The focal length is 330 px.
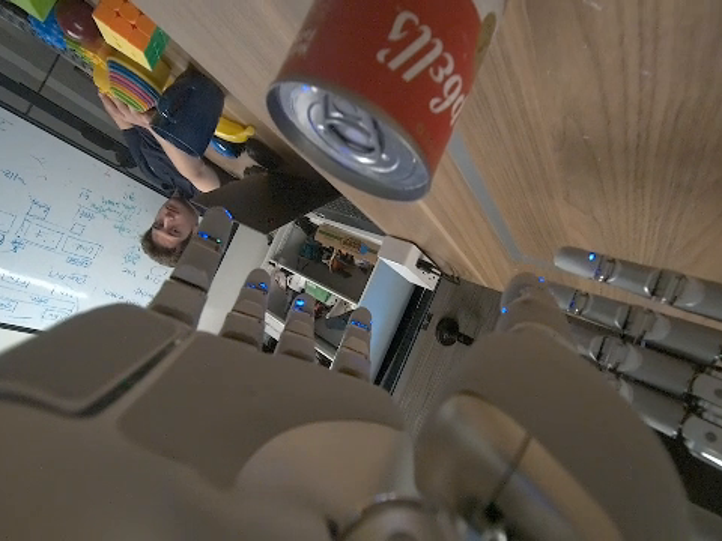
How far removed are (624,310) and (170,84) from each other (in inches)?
23.71

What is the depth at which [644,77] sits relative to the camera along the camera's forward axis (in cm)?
16.0

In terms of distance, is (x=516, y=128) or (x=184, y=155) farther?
(x=184, y=155)

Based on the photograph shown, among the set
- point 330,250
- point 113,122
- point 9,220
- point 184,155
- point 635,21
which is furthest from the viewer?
point 330,250

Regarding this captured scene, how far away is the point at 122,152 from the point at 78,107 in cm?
24.8

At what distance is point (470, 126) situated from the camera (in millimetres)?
253

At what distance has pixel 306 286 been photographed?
2013mm

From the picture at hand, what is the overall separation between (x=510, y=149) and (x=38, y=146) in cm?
177.6

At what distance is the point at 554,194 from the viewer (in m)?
0.28

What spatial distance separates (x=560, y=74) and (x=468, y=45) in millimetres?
102

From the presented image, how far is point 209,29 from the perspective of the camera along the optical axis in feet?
0.98

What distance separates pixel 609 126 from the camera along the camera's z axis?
0.19m

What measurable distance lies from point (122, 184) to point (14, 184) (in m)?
0.35

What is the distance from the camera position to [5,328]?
138.0cm

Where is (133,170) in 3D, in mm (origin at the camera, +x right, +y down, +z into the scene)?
(-1043, -420, 1535)

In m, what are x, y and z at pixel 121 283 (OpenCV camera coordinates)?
(-1.162, 0.060, 1.612)

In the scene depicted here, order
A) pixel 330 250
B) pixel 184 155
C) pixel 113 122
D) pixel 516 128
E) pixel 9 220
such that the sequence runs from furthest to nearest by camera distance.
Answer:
pixel 330 250
pixel 113 122
pixel 9 220
pixel 184 155
pixel 516 128

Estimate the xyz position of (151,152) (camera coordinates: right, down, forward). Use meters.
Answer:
(-0.785, -0.406, 1.256)

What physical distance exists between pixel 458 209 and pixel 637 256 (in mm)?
173

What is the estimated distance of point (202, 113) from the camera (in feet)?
1.70

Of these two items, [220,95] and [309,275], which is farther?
[309,275]

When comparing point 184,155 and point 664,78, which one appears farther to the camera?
point 184,155

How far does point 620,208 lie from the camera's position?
0.25m
